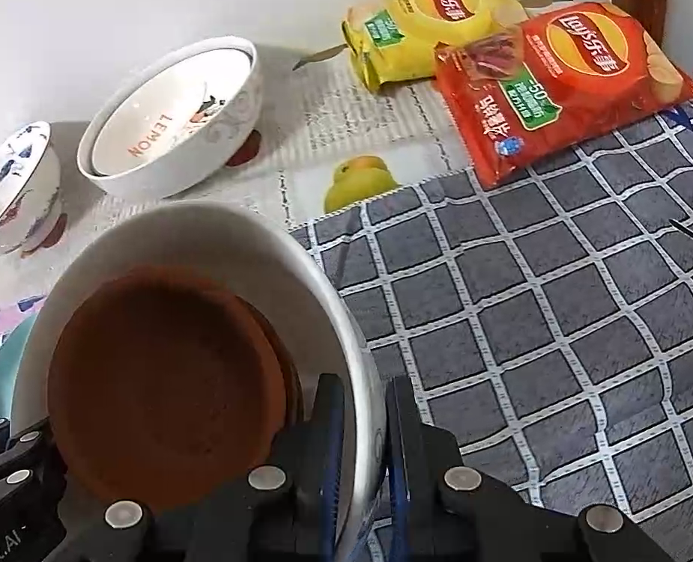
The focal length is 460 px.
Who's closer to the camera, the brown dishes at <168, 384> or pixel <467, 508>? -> pixel <467, 508>
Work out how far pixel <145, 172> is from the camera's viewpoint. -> approximately 331 millimeters
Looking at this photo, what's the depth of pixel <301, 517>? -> approximately 72 millimeters
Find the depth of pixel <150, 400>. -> approximately 120 millimeters
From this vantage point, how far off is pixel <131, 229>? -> approximately 130 millimeters
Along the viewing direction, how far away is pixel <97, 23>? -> approximately 390 millimeters
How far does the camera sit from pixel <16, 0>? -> approximately 334 millimeters
